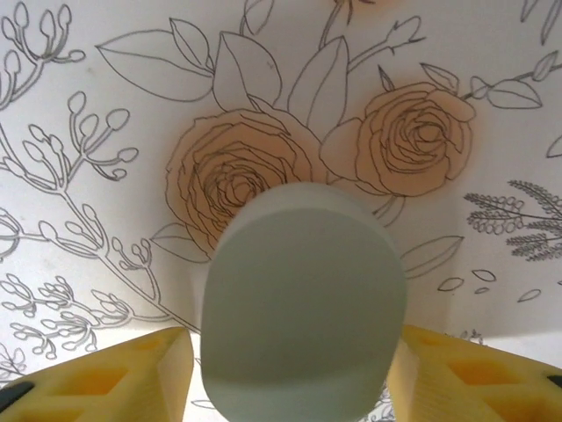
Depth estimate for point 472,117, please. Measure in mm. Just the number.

76

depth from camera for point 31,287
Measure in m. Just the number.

0.097

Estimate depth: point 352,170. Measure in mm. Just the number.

81

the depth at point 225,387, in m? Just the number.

0.074

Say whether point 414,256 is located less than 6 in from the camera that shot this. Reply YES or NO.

YES

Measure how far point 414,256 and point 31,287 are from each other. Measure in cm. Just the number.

10.7

